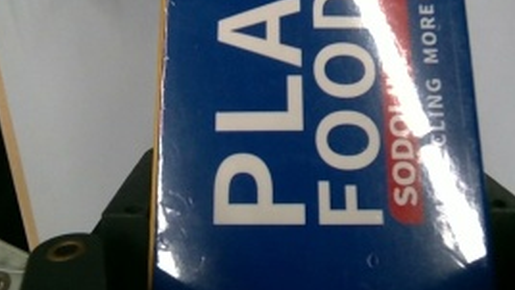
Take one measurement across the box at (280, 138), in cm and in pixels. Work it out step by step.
True size ~ 5.5 cm
Edges: (158, 138), (477, 138)
Size in the image = 477 - 158 = 319 px
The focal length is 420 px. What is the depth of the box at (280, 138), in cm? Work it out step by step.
Distance = focal length * true size / size in the image = 420 * 5.5 / 319 = 7.2 cm
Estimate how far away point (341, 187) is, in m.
0.07
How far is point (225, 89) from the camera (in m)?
0.07
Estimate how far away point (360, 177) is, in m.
0.07
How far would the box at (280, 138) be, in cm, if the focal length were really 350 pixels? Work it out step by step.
Distance = focal length * true size / size in the image = 350 * 5.5 / 319 = 6.0 cm
